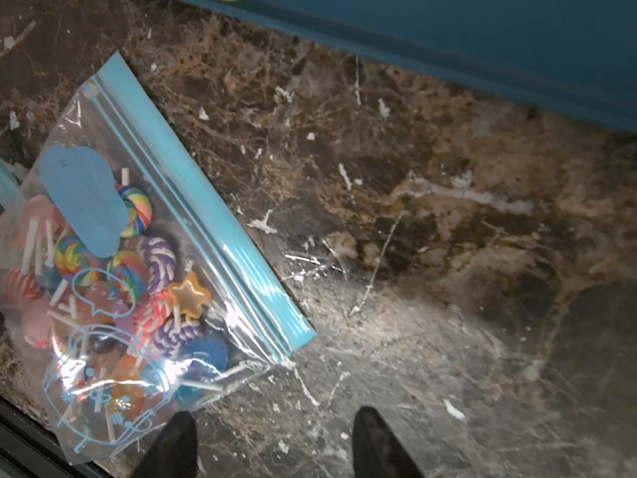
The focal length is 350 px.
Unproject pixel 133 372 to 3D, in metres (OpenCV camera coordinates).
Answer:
(-0.096, 0.064, 0.174)

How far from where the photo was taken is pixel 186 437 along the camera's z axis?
0.084 m

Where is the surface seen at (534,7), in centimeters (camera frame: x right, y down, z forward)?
(6.5, -6.6, 11.5)

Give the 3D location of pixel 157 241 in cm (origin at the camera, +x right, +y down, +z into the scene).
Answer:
(-8.2, 0.1, 17.0)

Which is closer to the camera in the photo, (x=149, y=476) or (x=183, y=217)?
(x=149, y=476)

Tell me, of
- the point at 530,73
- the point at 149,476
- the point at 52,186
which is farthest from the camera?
the point at 52,186

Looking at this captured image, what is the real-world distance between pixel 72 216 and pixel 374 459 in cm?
15.8

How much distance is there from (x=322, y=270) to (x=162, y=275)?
80 mm

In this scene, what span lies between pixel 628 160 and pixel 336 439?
148mm

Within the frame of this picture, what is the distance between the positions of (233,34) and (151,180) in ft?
0.239

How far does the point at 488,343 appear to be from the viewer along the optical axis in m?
0.144

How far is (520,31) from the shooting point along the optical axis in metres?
0.117

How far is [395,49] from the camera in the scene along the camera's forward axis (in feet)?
0.404

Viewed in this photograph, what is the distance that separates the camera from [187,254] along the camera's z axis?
6.66 inches

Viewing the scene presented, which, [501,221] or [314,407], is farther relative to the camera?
[314,407]

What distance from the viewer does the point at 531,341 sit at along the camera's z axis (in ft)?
0.462

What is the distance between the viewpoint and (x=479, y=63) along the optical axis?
121 mm

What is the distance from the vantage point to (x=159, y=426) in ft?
0.620

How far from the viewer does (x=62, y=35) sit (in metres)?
0.162

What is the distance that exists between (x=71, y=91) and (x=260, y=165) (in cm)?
11.3

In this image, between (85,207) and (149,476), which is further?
(85,207)

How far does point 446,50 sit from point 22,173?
22.7 centimetres

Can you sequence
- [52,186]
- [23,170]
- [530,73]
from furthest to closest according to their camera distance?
[23,170] > [52,186] > [530,73]
